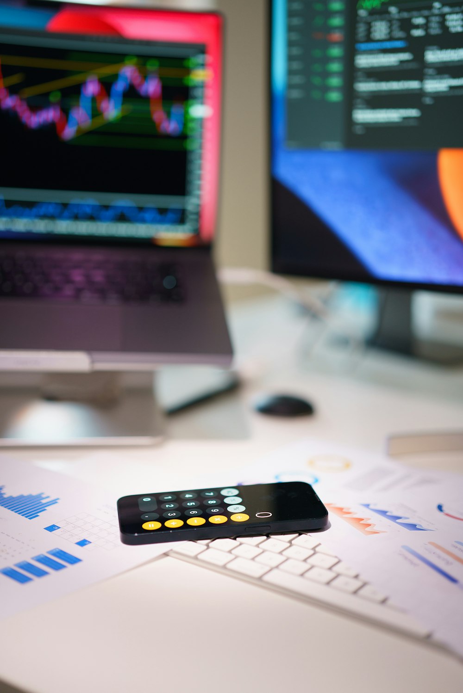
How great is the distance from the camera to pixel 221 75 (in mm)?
761

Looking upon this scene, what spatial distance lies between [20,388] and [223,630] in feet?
1.53

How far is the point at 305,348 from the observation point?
97 cm

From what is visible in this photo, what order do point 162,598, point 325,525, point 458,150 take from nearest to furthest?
point 162,598
point 325,525
point 458,150

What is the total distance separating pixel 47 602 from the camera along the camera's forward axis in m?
0.37

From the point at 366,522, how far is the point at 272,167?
1.64 ft

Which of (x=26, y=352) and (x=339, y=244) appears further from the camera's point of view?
(x=339, y=244)

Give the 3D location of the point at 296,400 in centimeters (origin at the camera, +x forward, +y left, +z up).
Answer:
(72, -7, -6)

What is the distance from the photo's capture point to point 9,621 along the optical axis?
1.20 feet

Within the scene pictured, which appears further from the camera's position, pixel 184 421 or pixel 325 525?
pixel 184 421

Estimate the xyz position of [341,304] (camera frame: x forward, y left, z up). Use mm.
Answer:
(1212, -207, 78)

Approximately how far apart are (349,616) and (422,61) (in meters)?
0.55

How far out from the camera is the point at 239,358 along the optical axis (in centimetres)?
89

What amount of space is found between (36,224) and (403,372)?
50 centimetres

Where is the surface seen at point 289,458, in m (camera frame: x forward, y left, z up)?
(0.58, -0.05, -0.10)

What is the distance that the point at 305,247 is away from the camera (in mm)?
811

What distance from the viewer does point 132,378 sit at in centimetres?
75

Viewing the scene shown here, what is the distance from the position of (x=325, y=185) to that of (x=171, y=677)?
1.95 feet

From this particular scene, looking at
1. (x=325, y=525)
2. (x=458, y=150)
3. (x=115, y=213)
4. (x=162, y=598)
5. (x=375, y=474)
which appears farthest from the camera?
(x=115, y=213)

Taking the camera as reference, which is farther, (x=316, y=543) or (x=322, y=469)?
(x=322, y=469)

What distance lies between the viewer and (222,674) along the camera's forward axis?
1.08ft

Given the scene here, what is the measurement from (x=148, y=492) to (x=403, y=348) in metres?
0.52

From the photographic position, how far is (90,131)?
2.48ft
